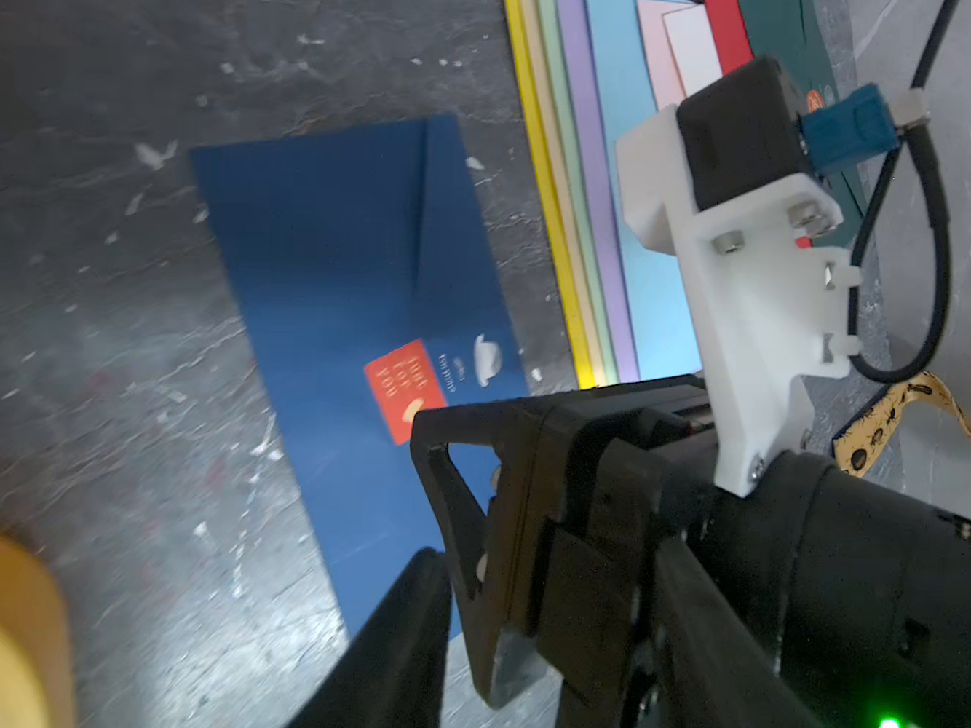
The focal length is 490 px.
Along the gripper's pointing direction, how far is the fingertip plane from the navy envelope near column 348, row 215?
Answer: 0.139 meters
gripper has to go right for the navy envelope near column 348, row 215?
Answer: no
